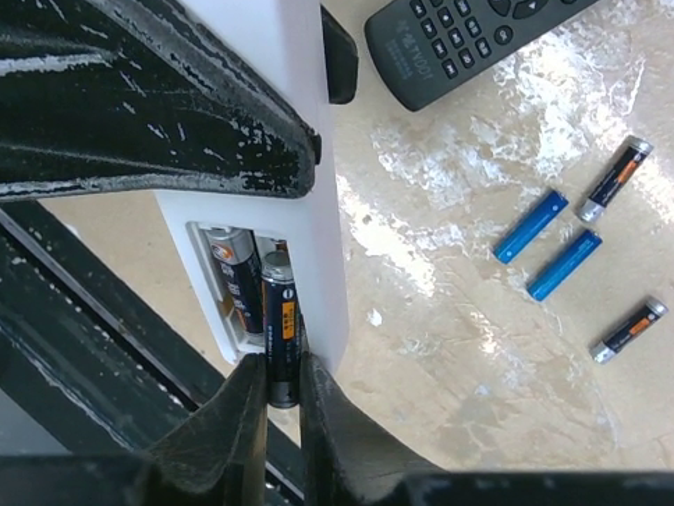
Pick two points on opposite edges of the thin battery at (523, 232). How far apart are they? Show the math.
Actual span ≈ 4.3 cm
Edge pixels: (498, 258), (562, 194)
Apparent span = √((562 − 498)² + (258 − 194)²) = 91 px
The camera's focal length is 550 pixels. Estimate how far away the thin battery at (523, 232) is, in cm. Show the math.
Depth = focal length × actual span ÷ apparent span = 550 × 4.3 ÷ 91 = 26.0 cm
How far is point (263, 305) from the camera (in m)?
0.137
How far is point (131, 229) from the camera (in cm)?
34.3
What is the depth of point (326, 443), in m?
0.085
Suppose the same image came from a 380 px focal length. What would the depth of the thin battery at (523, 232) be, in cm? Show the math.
Depth = focal length × actual span ÷ apparent span = 380 × 4.3 ÷ 91 = 18.0 cm
